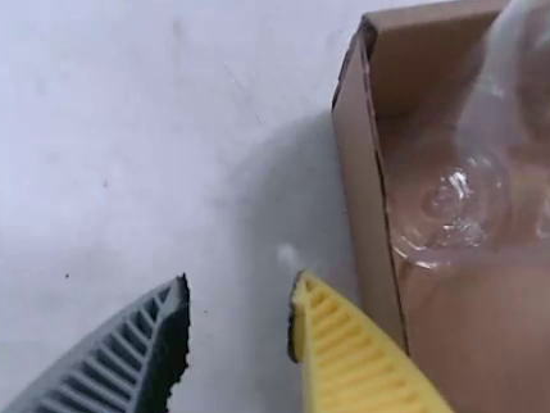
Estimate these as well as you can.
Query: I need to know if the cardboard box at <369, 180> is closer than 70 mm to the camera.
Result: Nope.
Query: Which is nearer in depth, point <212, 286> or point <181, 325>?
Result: Point <181, 325>, it seems.
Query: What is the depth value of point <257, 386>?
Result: 147 mm or so.
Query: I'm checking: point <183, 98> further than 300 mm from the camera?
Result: Nope.
